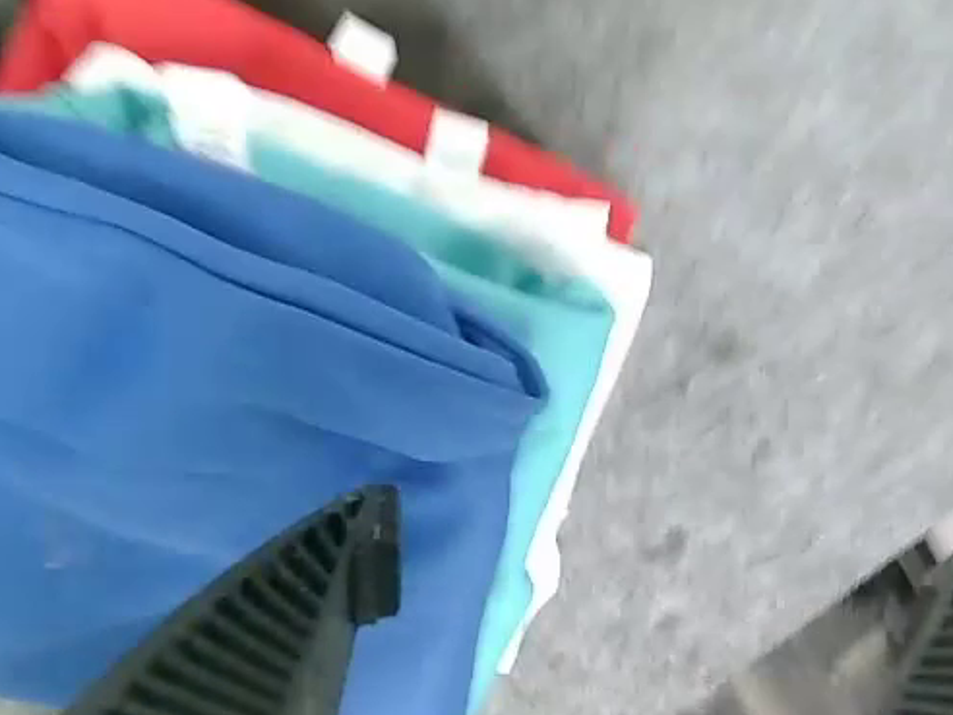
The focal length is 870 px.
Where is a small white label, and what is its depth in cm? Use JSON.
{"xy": [359, 43], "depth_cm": 25.1}
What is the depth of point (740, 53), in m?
0.292
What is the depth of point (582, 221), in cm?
22.1
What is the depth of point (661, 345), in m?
0.293
